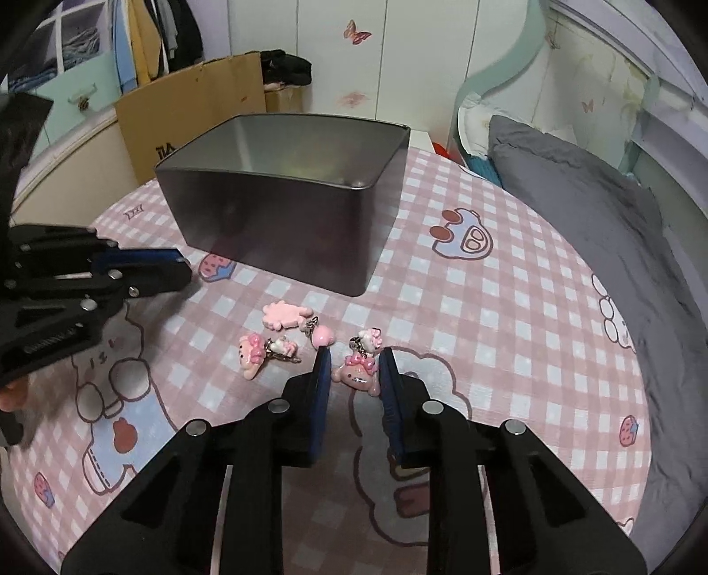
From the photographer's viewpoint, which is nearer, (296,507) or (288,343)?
(296,507)

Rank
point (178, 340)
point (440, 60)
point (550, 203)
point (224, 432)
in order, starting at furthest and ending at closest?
point (440, 60) → point (550, 203) → point (178, 340) → point (224, 432)

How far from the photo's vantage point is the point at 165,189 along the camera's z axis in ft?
0.438

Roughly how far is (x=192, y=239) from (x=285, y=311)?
0.316 feet

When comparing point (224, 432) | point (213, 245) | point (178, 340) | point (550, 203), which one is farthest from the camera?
point (550, 203)

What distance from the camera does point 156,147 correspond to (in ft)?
2.049

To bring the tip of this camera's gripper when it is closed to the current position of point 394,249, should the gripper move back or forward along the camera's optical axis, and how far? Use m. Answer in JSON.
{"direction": "forward", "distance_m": 0.045}

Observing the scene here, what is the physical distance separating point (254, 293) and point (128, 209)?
0.212 metres

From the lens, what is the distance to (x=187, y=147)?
0.145 m

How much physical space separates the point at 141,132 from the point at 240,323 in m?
0.917

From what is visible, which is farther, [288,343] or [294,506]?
[288,343]

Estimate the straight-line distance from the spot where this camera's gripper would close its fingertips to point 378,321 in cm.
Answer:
2.6

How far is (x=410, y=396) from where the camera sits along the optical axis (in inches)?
3.39

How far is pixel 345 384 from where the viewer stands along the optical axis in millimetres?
120

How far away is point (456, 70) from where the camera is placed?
0.877 meters

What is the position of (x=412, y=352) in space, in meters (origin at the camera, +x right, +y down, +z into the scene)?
(0.029, 0.031, 0.130)

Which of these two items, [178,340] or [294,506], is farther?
[178,340]

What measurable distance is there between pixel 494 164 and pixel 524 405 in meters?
1.011

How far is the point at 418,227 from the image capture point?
7.44 inches

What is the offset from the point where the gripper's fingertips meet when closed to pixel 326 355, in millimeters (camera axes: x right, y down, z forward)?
(-12, -8, -17)

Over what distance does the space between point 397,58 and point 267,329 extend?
1.310m

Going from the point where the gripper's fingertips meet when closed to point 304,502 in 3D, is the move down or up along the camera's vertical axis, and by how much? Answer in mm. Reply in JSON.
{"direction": "down", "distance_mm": 51}

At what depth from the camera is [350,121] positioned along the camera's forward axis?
159mm

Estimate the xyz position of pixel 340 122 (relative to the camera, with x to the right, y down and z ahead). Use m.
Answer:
(-0.009, -0.113, 0.162)

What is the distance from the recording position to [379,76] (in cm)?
97.2

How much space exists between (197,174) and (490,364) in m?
0.180

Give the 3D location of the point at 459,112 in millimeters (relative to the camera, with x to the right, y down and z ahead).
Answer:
(480, -794, 982)
